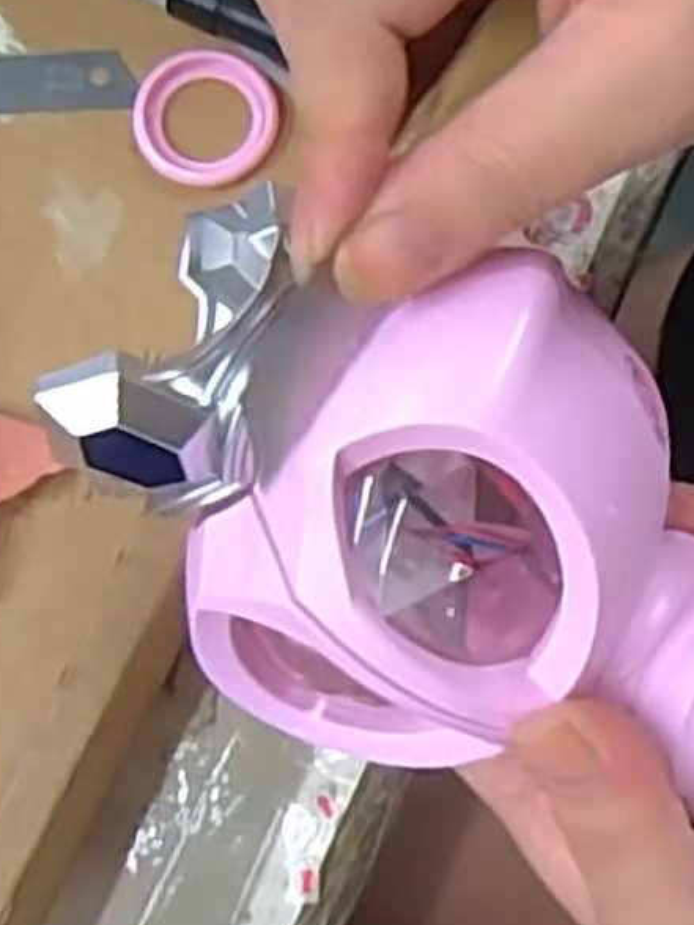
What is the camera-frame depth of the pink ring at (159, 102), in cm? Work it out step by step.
Opposite edges: (130, 118), (282, 118)
Actual span across the view: about 4.0 cm
Span in the image = 282 - 130 = 152 px
Focal length: about 1240 px
Distance from the camera = focal length * actual span / span in the image = 1240 * 4.0 / 152 = 32.6 cm
